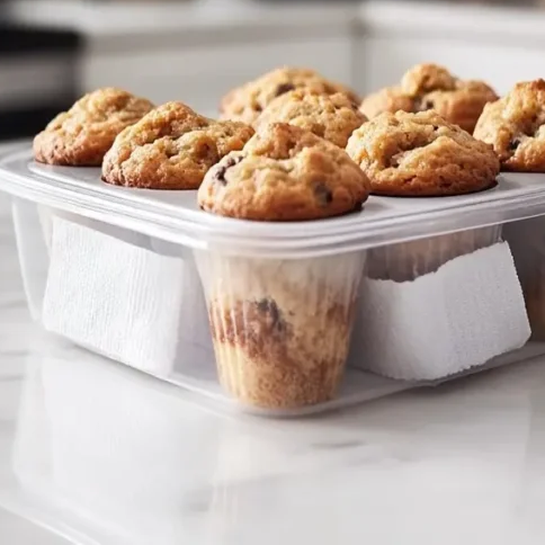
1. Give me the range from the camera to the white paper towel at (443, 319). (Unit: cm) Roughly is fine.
98 cm
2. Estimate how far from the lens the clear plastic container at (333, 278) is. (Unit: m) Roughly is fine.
0.94 m
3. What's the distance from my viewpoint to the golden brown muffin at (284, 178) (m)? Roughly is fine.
0.94 m
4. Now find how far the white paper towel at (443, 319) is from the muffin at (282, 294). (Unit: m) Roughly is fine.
0.08 m
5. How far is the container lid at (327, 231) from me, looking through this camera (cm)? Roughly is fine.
92 cm
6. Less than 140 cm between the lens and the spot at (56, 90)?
no
